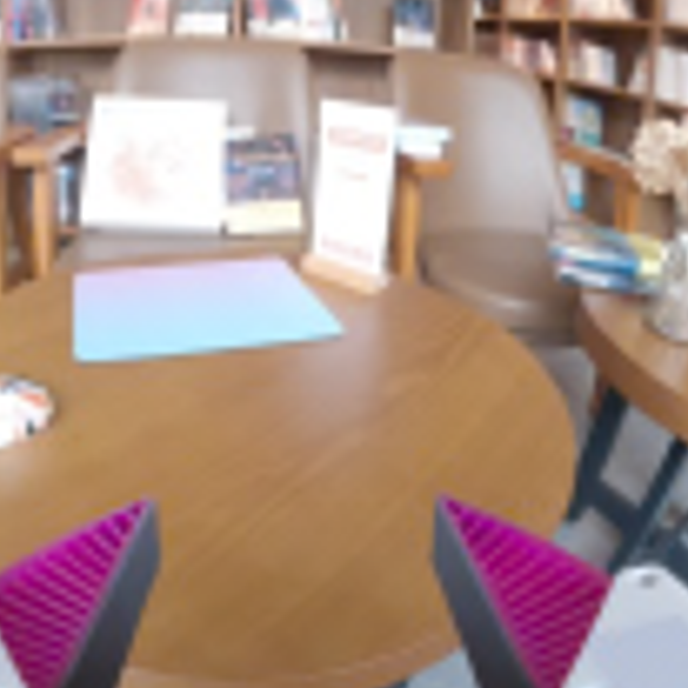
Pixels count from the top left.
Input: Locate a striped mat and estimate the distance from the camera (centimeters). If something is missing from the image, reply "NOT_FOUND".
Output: NOT_FOUND
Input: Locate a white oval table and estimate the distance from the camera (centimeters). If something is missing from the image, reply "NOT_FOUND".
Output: NOT_FOUND
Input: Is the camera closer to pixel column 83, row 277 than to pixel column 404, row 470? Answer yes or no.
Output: No.
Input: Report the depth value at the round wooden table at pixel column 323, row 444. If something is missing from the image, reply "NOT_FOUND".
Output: Around 43.5 centimetres.
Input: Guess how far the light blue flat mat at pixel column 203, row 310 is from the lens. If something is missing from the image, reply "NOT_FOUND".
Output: The camera is 59.5 centimetres from the light blue flat mat at pixel column 203, row 310.
